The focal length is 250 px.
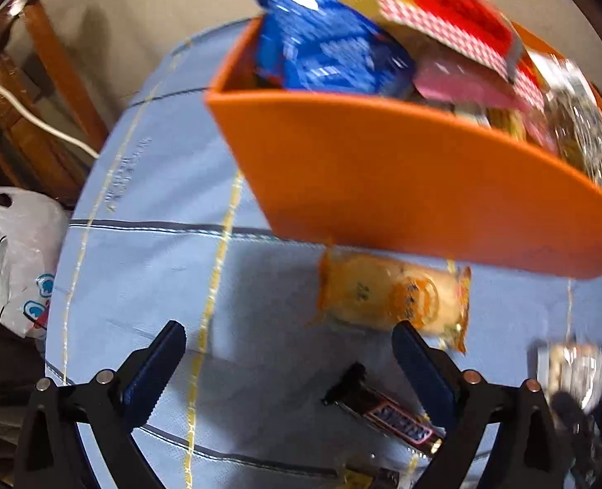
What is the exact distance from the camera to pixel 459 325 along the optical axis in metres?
0.132

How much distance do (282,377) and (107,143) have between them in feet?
1.139

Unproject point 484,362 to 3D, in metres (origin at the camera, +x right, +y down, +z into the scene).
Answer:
(0.137, 0.084, 0.135)

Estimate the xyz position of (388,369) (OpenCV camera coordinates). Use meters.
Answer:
(0.057, 0.079, 0.142)

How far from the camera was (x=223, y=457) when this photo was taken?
0.430 ft

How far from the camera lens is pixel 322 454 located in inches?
5.01

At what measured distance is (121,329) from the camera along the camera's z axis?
0.556 feet

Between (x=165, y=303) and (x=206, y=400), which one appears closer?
(x=206, y=400)

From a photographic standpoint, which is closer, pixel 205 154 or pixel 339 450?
pixel 339 450

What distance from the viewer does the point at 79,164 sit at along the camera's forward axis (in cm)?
26.1

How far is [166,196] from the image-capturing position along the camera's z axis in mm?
206

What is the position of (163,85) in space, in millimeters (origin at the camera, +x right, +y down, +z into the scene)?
(-190, -228, 267)

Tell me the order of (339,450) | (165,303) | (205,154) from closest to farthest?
(339,450) → (165,303) → (205,154)

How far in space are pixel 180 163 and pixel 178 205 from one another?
0.158 feet

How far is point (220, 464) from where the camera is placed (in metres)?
0.128

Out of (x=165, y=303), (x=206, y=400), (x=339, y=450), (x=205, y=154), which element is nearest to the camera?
(x=339, y=450)

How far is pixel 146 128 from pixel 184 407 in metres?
0.297

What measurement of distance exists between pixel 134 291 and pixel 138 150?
0.536 ft

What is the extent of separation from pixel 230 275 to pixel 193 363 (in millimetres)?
71

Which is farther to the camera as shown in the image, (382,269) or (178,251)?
(178,251)

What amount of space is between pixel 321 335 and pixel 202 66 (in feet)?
1.220

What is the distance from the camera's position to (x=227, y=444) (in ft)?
0.445

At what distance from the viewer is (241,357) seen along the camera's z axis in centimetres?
15.6
